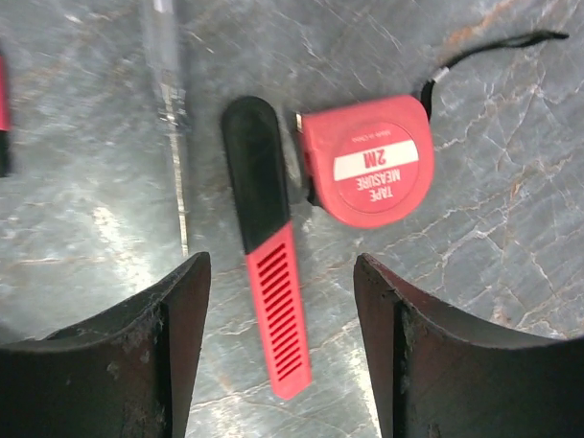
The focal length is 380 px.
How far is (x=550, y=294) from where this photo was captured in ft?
0.782

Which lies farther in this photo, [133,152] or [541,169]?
[541,169]

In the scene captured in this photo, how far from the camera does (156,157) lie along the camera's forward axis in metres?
0.169

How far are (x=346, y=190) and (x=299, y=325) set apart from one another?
0.074 meters

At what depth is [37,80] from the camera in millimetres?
152

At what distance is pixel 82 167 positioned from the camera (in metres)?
0.164

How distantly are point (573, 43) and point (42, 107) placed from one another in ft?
0.848

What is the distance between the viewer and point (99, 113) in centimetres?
16.0

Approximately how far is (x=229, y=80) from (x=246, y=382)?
16.1 centimetres

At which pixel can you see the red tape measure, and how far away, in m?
(370,175), 0.170 m

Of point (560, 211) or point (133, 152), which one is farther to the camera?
point (560, 211)

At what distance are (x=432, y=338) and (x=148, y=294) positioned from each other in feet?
0.237

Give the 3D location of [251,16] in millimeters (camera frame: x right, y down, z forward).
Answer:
(-17, -88, 162)

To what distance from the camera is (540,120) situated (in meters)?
0.204

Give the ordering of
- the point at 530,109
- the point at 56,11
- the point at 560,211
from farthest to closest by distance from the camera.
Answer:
1. the point at 560,211
2. the point at 530,109
3. the point at 56,11

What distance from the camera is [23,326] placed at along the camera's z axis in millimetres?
177

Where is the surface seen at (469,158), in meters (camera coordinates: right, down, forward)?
(0.095, -0.032, 0.201)

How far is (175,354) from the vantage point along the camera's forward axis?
0.101 metres
